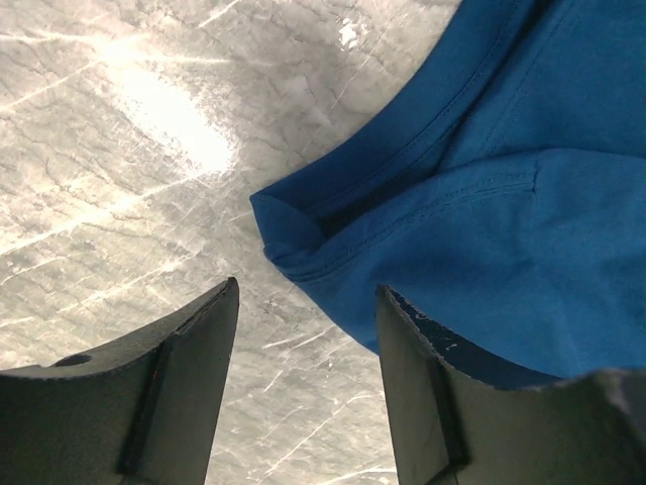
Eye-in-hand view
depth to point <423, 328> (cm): 9.9
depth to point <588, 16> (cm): 13.9
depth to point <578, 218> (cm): 17.5
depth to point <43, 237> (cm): 17.8
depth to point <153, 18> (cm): 14.0
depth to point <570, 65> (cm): 14.7
